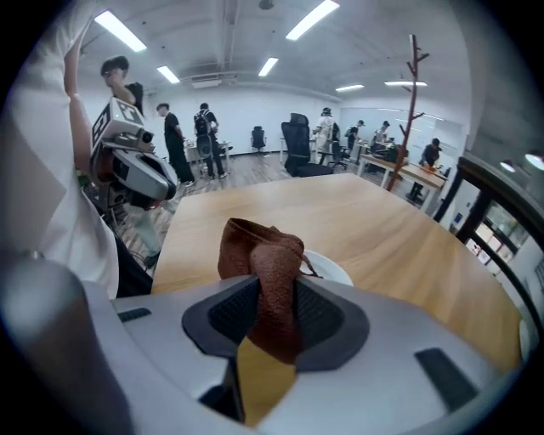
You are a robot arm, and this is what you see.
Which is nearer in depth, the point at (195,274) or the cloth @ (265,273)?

the cloth @ (265,273)

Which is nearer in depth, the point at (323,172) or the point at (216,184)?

the point at (323,172)

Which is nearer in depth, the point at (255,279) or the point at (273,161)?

the point at (255,279)

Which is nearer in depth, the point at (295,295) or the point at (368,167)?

the point at (295,295)

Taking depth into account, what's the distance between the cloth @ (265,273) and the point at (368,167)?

501.7cm

